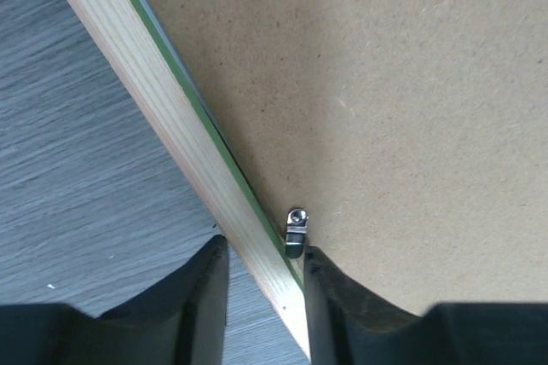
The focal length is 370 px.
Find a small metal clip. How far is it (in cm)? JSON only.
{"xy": [297, 225], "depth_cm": 14.8}
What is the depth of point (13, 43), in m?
0.116
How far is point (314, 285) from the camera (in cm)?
11.2
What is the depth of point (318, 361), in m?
0.101
